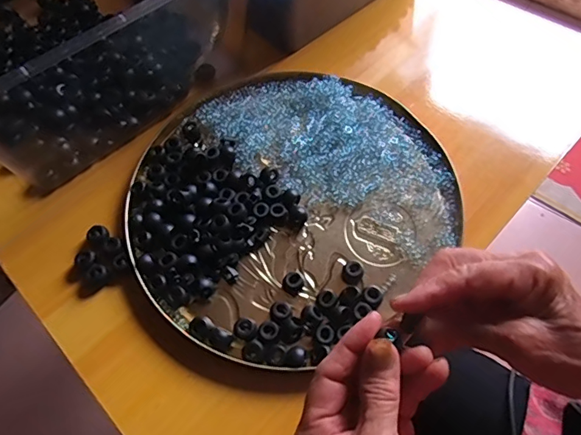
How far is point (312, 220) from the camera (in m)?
0.425
